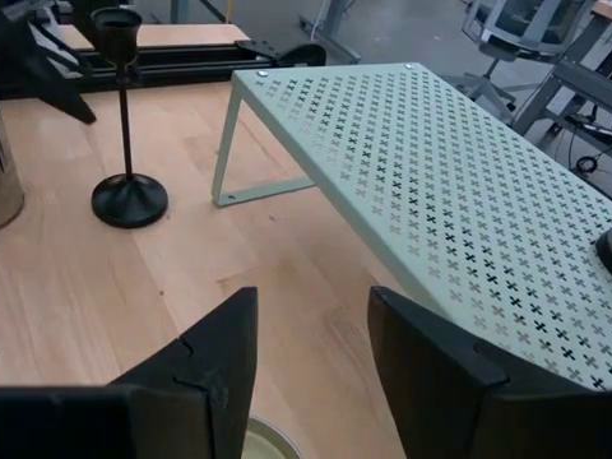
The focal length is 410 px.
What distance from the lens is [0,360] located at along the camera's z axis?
0.248 m

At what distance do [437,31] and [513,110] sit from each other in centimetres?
138.0

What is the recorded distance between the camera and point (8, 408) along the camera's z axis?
33mm

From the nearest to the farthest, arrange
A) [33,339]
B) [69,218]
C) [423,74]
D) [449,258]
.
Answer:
[449,258], [33,339], [69,218], [423,74]

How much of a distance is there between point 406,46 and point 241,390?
3649 millimetres

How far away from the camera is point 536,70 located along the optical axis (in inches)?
121.47

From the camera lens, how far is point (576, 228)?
0.285 meters

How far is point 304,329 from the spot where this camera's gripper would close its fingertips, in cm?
22.9

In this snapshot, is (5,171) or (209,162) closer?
(5,171)

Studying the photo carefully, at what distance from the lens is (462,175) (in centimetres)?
29.2

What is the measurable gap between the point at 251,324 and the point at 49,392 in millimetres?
57

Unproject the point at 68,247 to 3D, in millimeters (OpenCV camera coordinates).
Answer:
(-193, 15, 319)

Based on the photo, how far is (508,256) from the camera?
9.48 inches

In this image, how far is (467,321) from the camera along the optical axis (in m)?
0.199

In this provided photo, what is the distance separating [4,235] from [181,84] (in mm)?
307

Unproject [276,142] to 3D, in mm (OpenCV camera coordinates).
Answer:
(-37, -105, 500)

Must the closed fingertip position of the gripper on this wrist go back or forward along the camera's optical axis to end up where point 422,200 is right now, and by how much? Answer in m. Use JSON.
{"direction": "forward", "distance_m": 0.150}

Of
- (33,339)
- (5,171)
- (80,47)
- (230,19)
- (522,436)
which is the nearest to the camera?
(522,436)

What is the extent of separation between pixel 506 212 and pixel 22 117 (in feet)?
1.502

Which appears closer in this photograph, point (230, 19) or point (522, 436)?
point (522, 436)

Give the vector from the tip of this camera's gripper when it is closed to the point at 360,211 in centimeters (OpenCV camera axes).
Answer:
(2.9, -3.0, 12.7)

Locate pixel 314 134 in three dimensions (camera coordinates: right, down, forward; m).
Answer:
(0.005, -0.063, 0.279)

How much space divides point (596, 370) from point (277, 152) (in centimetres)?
36.6

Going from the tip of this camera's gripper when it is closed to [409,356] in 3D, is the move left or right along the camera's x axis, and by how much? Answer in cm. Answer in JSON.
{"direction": "right", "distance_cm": 1.9}

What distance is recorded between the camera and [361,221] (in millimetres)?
237

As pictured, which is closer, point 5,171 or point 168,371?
point 168,371

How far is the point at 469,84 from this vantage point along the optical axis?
2860 mm
